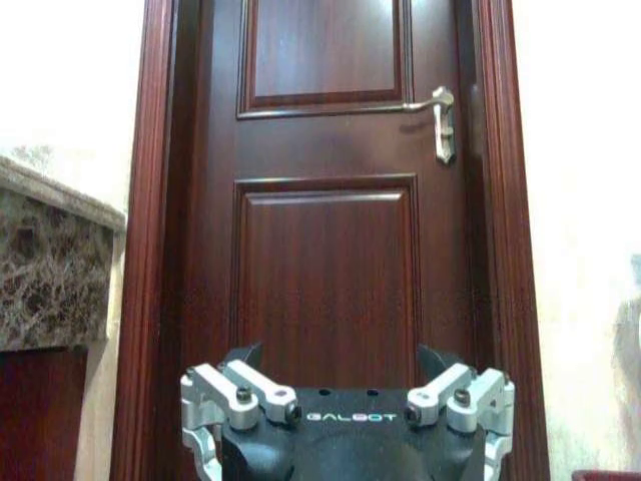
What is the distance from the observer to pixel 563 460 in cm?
56.1

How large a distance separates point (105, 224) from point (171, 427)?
344 millimetres

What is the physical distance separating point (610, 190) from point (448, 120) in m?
0.320

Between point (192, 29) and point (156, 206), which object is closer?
point (156, 206)

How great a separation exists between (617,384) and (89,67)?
1.165 m

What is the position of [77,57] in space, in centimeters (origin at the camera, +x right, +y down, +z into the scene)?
(-57.4, -32.6, 75.9)

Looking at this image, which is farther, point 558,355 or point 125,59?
point 125,59

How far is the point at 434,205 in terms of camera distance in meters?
0.741

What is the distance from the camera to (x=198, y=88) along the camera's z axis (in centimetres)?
85.2

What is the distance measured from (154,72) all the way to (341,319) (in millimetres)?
588

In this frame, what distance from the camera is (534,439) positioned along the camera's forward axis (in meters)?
0.562

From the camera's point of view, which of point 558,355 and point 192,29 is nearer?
point 558,355

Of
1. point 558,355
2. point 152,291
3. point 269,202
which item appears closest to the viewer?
point 558,355

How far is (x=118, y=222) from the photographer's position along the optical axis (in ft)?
2.216

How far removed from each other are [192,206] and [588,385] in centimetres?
85.9

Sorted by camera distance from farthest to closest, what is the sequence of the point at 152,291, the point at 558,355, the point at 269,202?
the point at 269,202
the point at 152,291
the point at 558,355

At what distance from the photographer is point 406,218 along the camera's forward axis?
0.743 meters

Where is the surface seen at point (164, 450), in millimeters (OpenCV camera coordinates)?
(-332, 320, 679)

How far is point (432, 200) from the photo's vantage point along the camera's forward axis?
743mm

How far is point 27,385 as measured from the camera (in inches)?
21.55

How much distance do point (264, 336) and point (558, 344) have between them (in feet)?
1.883

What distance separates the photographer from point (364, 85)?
2.641 feet

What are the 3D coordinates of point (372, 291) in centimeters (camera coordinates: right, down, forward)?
(10.5, 7.7, 72.9)
